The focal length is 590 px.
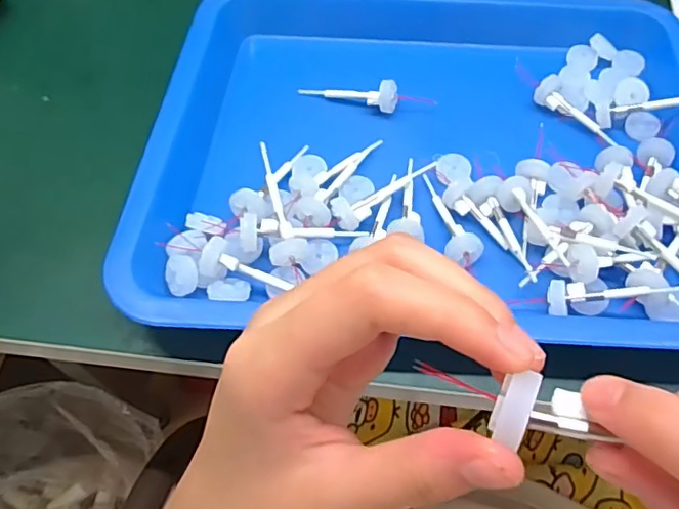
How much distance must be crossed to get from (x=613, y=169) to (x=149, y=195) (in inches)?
9.82

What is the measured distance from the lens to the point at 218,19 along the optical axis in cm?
39.0

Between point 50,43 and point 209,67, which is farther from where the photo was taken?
point 50,43

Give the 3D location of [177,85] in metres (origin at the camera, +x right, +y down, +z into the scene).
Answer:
(-0.096, -0.103, 0.364)

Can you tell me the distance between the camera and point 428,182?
13.65 inches

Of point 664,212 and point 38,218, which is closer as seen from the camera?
point 664,212

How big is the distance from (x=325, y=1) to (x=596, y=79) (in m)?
0.19

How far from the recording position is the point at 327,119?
0.38 m

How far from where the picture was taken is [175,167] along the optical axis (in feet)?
1.13

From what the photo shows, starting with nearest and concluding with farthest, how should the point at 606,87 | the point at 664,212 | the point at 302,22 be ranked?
1. the point at 664,212
2. the point at 606,87
3. the point at 302,22

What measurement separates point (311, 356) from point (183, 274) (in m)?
0.18

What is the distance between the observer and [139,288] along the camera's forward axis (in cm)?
30.4

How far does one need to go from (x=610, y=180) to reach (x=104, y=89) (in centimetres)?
34.6

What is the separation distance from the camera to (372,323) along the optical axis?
0.471 ft

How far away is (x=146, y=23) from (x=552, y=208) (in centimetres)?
35.1

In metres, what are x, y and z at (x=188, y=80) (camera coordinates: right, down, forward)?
(-0.090, -0.108, 0.367)

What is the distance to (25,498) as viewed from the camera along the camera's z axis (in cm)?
68.3

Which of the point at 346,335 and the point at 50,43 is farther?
the point at 50,43

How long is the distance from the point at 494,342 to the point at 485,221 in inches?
7.68

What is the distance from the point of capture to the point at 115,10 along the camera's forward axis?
47.4 centimetres

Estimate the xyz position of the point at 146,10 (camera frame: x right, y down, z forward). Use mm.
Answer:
(-152, -197, 482)

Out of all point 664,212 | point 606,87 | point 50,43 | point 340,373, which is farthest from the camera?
point 50,43

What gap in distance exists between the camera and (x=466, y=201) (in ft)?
1.08
